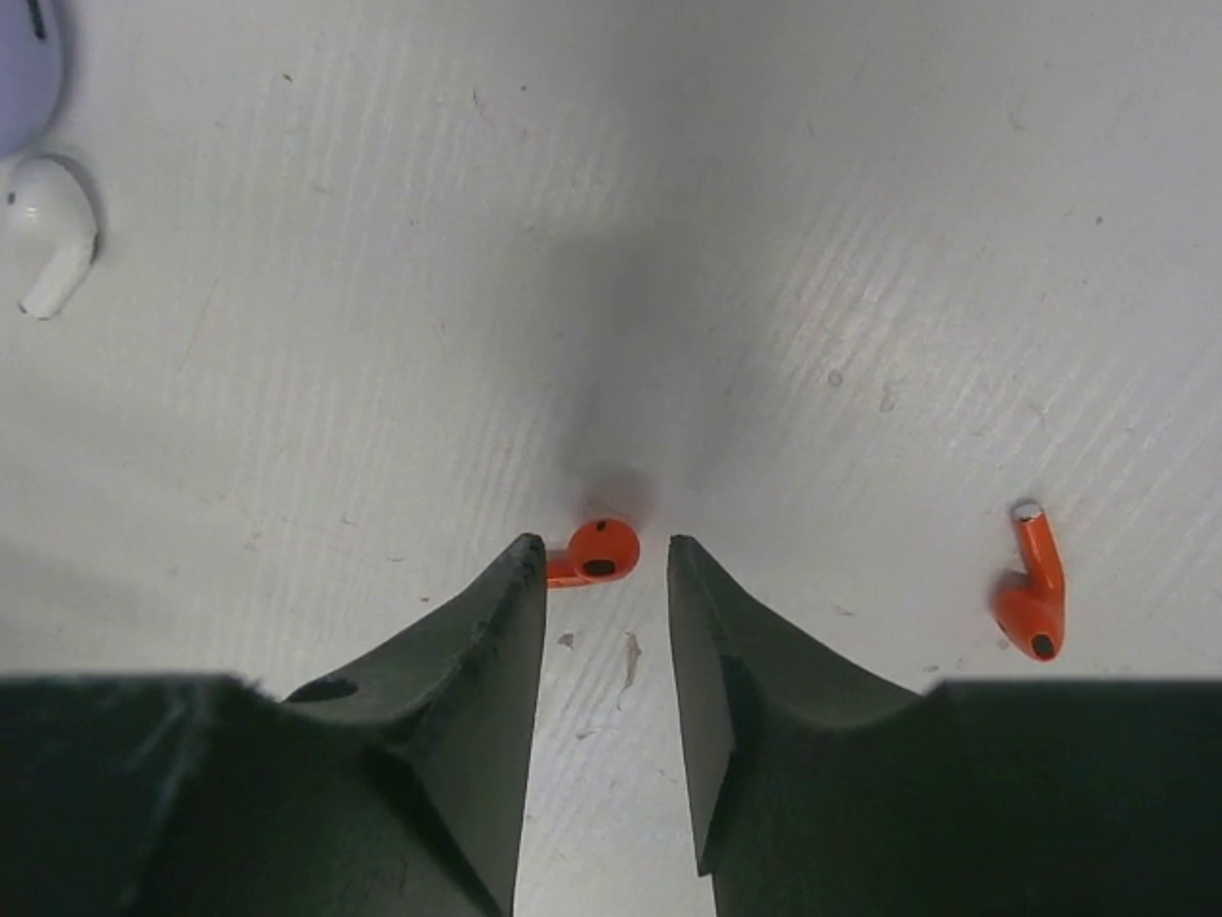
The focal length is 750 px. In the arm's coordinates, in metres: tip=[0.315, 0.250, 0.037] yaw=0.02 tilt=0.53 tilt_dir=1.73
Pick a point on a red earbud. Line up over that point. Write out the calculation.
Red earbud: at (604, 549)
Spot straight below the gripper: (612, 522)
Offset right in the image ≈ -0.001 m
Offset up in the image ≈ -0.005 m
Image right, in the arm's axes = (cos(yaw), sin(yaw)) = (cos(0.02), sin(0.02)) = (1.000, 0.020)
Image up, in the arm's axes = (-sin(yaw), cos(yaw)) = (-0.020, 1.000)
Move = offset right × image right + offset up × image up = -0.001 × (1.000, 0.020) + (-0.005) × (-0.020, 1.000) = (-0.001, -0.005) m
Goal = tip + move = (0.315, 0.250) + (-0.001, -0.005) = (0.314, 0.245) m
Distance to move = √((-0.001)² + (-0.005)²) = 0.005 m
Lined up before the move (within 0.02 m)? 0.005 < 0.02, so yes
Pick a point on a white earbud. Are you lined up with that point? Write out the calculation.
White earbud: at (48, 205)
Spot straight below the gripper: (612, 522)
Offset right in the image ≈ -0.107 m
Offset up in the image ≈ 0.066 m
Image right, in the arm's axes = (cos(yaw), sin(yaw)) = (cos(0.02), sin(0.02)) = (1.000, 0.020)
Image up, in the arm's axes = (-sin(yaw), cos(yaw)) = (-0.020, 1.000)
Move = offset right × image right + offset up × image up = -0.107 × (1.000, 0.020) + 0.066 × (-0.020, 1.000) = (-0.108, 0.064) m
Goal = tip + move = (0.315, 0.250) + (-0.108, 0.064) = (0.207, 0.314) m
Distance to move = √((-0.108)² + 0.064²) = 0.126 m
Lined up (within 0.02 m)? 0.126 ≥ 0.02, so no
